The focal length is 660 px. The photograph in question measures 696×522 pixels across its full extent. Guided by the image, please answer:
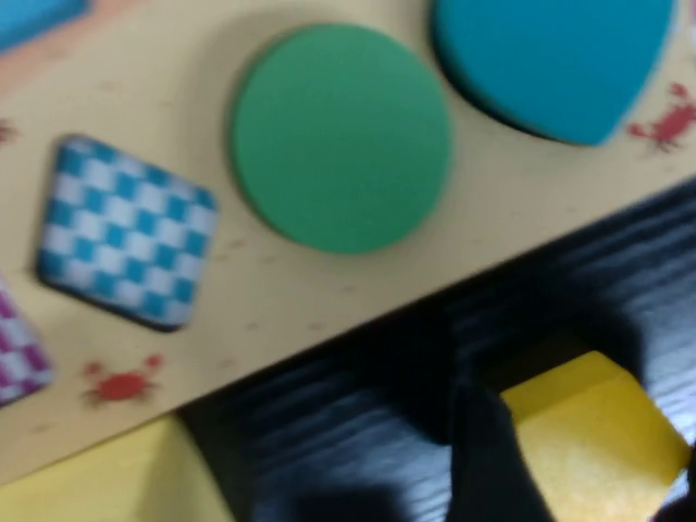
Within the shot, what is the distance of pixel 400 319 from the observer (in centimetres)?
12.2

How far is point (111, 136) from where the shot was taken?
0.102 metres

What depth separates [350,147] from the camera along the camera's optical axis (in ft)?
0.327

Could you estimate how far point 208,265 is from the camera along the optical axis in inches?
4.29

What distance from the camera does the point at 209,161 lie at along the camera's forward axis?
0.105 m

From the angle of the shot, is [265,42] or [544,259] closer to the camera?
[265,42]

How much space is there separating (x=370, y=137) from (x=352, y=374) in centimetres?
4.6

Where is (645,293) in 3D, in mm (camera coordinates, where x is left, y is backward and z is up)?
(-56, -126, -5)

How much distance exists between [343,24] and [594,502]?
89 mm

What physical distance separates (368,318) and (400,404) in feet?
0.071

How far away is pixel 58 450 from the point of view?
11.2cm

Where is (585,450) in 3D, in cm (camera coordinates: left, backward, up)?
(-4.0, -11.3, -3.1)

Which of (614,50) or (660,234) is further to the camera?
(660,234)

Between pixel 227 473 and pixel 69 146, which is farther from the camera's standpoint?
pixel 227 473

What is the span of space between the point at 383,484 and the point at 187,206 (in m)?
0.065

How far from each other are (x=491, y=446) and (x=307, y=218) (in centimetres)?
4.2

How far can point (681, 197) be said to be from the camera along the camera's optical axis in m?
0.122

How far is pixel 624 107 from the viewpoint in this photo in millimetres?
103

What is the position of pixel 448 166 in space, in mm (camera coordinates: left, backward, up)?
(-15, -102, 16)

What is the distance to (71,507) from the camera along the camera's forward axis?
99 mm
